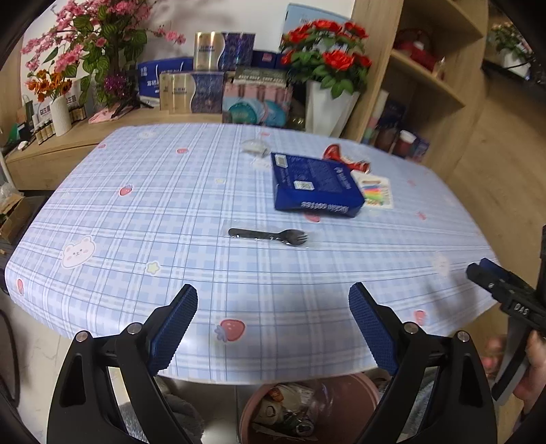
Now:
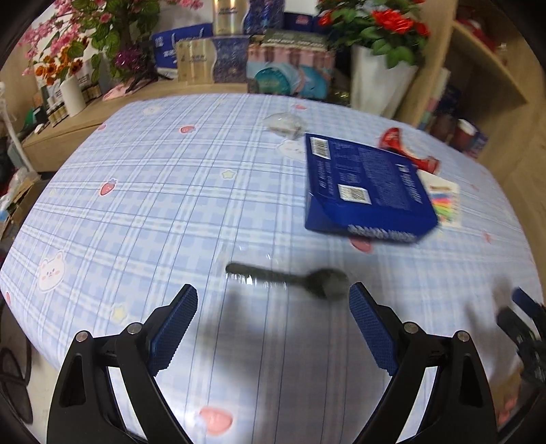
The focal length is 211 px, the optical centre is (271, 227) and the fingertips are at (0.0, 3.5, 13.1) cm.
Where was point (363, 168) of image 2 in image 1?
[310, 171]
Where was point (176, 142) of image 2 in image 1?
[176, 160]
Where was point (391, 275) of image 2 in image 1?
[335, 234]
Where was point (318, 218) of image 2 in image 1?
[282, 199]
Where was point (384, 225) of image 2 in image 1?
[325, 202]
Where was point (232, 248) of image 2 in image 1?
[230, 222]
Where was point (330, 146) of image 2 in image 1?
[287, 160]
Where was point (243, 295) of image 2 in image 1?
[241, 246]
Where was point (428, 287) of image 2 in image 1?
[365, 243]
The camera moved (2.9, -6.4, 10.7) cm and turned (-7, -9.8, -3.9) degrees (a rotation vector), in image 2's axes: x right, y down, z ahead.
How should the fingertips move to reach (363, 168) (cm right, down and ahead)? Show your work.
Match in image 1: (310, 171)
Lens distortion: too large to triangulate
Estimated depth ≈ 20.7 cm
Right of the camera ≈ 10.0 cm
Down from the camera ≈ -6.4 cm
From the fingertips = (right, down, depth) − fingertips = (10.0, -6.4, 20.7) − (0.0, 3.5, 13.1) = (10.0, -9.9, 7.6) cm
Between the fingers? no
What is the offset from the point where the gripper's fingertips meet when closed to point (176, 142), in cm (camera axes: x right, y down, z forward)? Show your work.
Match in image 1: (176, 160)
Lens distortion: large, but it mostly cancels out here
Corrected for the turn = (176, 160) rotated by (7, 9.8, 3.9) degrees = (219, 130)
Parallax in x = 219 − 176 = 43 px
Pixels from centre = 219 − 271 = -52 px
Depth = (focal length × move right − pixels from centre × move ahead) ÷ parallax = (211 × 2.9 − (-52) × 10.7) ÷ 43 = (611.9 − (-556.4)) ÷ 43 = 1168.3 ÷ 43 = 27.2 cm
Right of the camera ≈ -14.2 cm
Down from the camera ≈ -12.5 cm
From the fingertips = (right, down, depth) − fingertips = (-14.2, -12.5, 27.2) − (0.0, 3.5, 13.1) = (-14.2, -16.0, 14.1) cm
Between the fingers? no
